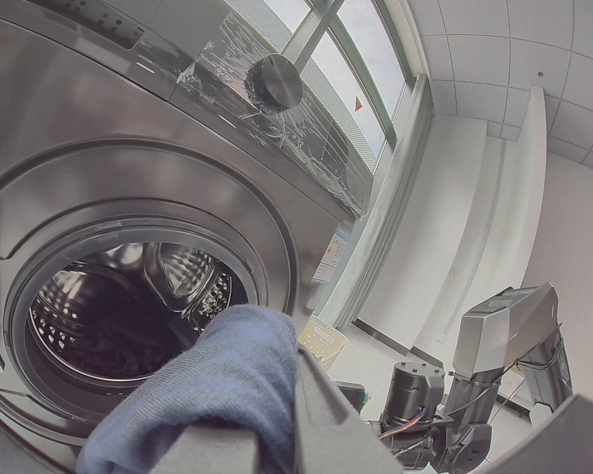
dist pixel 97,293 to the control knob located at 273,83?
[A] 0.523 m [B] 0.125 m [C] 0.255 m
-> A
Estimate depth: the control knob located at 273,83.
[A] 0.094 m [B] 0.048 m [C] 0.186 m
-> C
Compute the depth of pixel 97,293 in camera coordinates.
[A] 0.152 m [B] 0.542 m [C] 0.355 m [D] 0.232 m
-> C
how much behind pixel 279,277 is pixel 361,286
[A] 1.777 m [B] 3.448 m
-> A
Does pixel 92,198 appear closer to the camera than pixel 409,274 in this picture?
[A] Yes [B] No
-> A
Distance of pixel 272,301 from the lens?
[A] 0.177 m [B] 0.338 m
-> B
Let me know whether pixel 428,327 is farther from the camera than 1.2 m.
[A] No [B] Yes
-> B
